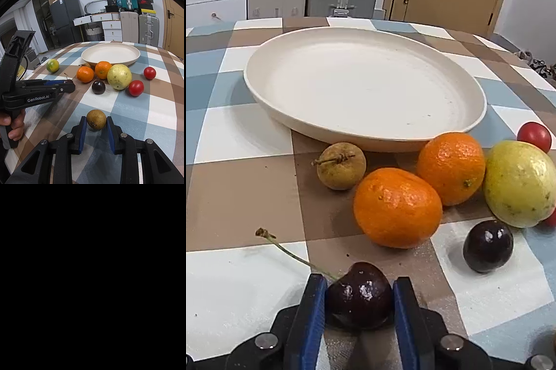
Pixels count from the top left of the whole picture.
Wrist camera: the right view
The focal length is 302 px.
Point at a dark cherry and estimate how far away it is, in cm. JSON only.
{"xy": [360, 291], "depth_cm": 13.3}
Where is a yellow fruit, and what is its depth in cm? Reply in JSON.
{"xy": [521, 184], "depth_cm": 17.5}
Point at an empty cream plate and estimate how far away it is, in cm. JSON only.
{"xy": [289, 116], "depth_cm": 19.9}
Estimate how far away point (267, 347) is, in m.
0.07
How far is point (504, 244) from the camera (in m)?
0.17
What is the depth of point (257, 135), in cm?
23.3
